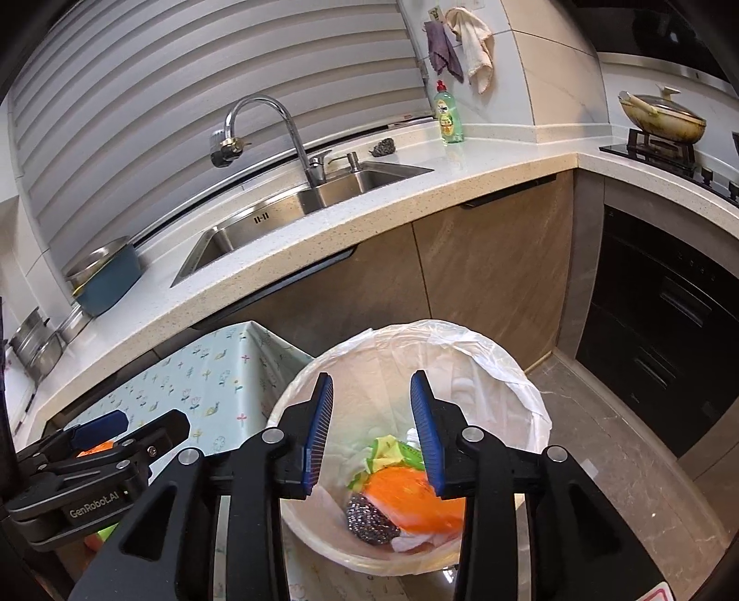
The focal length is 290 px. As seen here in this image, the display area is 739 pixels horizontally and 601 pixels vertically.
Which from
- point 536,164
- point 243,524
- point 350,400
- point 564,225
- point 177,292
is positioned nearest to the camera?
point 243,524

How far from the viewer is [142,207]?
71.9cm

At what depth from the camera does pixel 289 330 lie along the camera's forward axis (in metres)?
0.480

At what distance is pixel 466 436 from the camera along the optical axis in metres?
0.077

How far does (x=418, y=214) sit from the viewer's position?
0.442m

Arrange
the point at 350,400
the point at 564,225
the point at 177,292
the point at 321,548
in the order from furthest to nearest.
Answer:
the point at 564,225, the point at 177,292, the point at 350,400, the point at 321,548

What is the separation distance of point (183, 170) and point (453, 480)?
1065 mm

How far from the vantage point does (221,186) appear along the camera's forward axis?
81.4 centimetres

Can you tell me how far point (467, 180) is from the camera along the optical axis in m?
0.440

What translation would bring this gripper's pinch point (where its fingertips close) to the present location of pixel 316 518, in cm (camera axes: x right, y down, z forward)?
(-5.1, 15.1, 7.7)

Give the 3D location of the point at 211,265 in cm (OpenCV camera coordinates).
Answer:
(-28.6, -8.2, 45.2)

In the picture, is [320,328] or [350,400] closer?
[350,400]

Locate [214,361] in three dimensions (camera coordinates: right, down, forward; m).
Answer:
(-0.211, 0.068, 0.339)

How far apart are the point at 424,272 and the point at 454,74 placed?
76.8 centimetres

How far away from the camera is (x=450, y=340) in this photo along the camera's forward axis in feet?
0.941

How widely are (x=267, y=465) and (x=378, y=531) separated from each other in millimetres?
277

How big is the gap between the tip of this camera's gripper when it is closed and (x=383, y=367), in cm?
21.8

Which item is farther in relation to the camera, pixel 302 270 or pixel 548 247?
pixel 548 247

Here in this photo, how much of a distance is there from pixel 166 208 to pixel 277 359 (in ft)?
2.621

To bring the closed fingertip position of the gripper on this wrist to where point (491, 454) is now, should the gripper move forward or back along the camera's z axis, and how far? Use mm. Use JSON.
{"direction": "back", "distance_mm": 61}

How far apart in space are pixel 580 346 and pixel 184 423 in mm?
1083

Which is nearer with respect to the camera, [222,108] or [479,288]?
[479,288]

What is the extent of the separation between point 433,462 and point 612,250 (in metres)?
0.801

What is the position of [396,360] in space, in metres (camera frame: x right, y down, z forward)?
(0.031, 0.059, 0.339)

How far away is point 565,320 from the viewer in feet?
2.743

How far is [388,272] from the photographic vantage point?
0.495 meters

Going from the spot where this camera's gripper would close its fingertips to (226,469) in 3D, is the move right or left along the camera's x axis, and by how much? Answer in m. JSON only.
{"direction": "left", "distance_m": 0.043}
